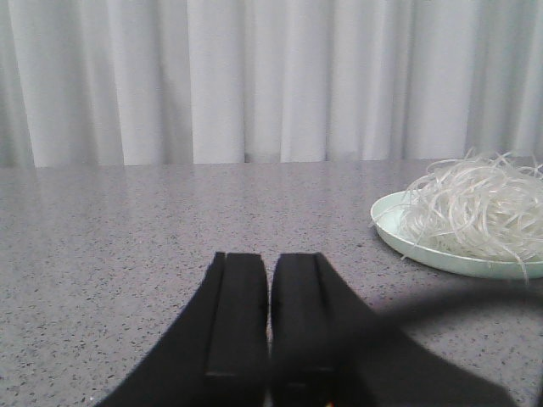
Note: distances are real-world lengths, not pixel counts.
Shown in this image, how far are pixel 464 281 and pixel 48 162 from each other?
0.682 meters

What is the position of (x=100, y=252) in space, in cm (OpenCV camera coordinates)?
(-16.2, 6.4, 39.5)

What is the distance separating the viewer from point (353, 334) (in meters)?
0.076

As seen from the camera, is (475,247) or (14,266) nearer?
(475,247)

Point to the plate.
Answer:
(396, 234)

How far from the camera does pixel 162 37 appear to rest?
69.1 cm

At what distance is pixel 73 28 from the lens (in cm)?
68.4

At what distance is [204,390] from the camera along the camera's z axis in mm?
67

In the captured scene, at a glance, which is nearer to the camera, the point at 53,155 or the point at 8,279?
the point at 8,279

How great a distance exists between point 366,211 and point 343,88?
310mm

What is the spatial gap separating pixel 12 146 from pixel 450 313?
29.33 inches

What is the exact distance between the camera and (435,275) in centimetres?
33.6

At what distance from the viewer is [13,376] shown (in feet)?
0.782

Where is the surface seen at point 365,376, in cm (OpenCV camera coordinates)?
(1.4, 3.0, 6.5)

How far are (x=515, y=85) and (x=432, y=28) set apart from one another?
7.03 inches

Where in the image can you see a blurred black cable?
(459, 304)

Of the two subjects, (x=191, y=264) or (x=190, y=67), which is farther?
(x=190, y=67)

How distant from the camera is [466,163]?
0.377m

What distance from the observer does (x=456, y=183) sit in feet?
1.161
